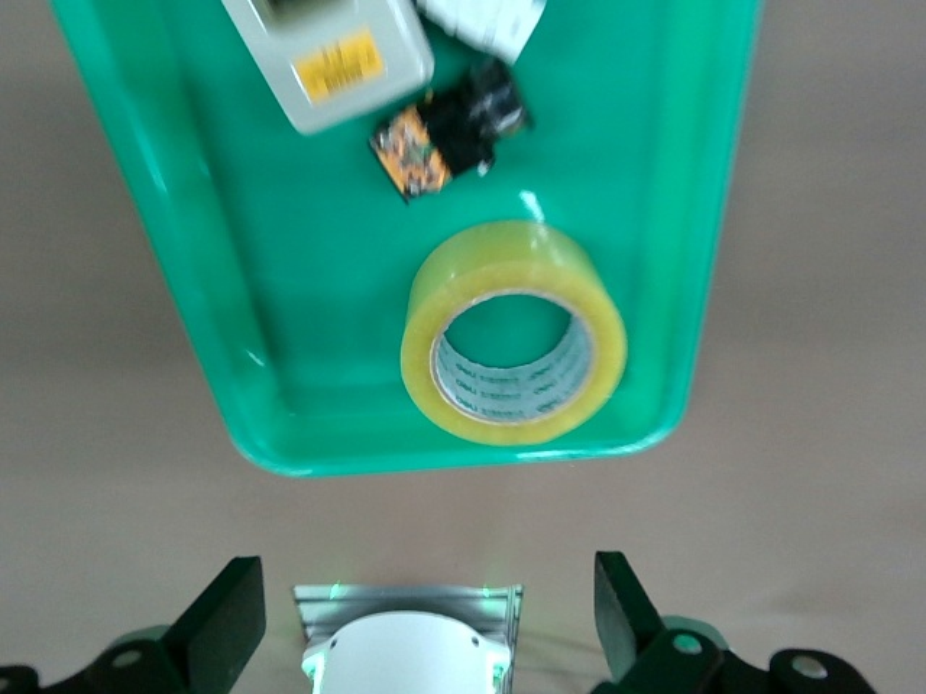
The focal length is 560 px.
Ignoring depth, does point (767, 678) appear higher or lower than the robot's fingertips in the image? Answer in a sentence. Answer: In the image, point (767, 678) appears lower than the robot's fingertips.
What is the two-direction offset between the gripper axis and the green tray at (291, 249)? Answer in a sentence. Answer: In the gripper's frame, pointing the fingers straight at the green tray at (291, 249) calls for a shift of 8.1 centimetres left and 10.5 centimetres up.
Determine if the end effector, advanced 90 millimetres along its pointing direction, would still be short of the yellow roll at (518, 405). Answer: Yes
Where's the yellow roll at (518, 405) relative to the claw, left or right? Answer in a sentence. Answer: The yellow roll at (518, 405) is positioned to the gripper's right.
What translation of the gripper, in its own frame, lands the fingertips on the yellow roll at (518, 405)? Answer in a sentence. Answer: The hand-frame displacement from the fingertips to the yellow roll at (518, 405) is 3.8 centimetres right, 2.1 centimetres up and 14.8 centimetres forward.
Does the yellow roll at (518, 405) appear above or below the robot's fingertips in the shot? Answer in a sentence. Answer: In the shot, the yellow roll at (518, 405) is above the robot's fingertips.
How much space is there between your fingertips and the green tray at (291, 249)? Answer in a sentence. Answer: Right now, the green tray at (291, 249) is 19.0 centimetres from the gripper tips.
